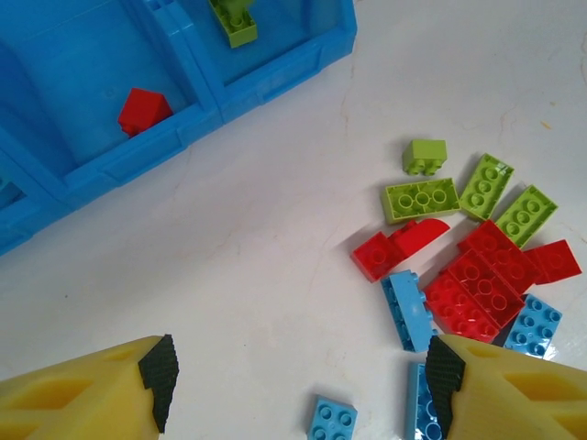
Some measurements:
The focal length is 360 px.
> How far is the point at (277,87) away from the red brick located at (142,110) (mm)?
128 mm.
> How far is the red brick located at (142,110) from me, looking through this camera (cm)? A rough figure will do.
33 cm.
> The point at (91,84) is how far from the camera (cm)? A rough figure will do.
38 cm.
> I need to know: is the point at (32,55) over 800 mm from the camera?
No.
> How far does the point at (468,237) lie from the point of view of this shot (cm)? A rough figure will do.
32 cm.
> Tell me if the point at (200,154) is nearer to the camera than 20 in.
Yes.
